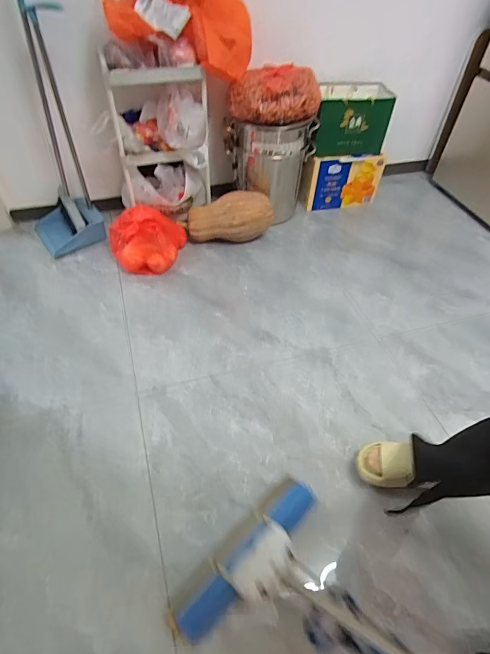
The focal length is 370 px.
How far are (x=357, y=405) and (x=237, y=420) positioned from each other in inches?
13.52

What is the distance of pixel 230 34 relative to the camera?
121.3 centimetres

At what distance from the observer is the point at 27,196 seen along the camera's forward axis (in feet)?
4.746

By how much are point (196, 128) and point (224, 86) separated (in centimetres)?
16.1

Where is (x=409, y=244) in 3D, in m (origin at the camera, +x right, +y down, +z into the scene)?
(0.690, -0.333, 1.597)

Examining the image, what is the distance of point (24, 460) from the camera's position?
0.909m

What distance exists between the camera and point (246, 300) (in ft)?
4.253

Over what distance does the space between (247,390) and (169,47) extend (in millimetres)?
999

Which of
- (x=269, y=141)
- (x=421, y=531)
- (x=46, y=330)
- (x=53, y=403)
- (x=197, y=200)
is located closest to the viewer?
(x=421, y=531)

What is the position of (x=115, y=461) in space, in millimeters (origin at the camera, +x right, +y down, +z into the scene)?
(-325, 343, 907)

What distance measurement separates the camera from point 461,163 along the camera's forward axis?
1.750 metres

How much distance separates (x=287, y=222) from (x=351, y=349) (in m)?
0.685

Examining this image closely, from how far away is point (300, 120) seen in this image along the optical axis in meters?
1.329

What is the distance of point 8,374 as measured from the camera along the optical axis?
1055mm

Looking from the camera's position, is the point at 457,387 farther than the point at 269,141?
No

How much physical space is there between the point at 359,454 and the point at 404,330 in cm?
52.0

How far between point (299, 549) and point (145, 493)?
374 millimetres

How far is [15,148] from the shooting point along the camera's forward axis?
1295 millimetres

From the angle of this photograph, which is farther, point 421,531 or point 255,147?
point 255,147

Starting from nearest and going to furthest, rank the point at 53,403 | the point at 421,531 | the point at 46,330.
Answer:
the point at 421,531, the point at 53,403, the point at 46,330

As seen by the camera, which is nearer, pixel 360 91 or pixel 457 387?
pixel 457 387

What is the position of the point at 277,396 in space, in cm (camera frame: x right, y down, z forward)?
(9.3, 20.6, 104.7)

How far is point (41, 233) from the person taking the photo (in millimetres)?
1463
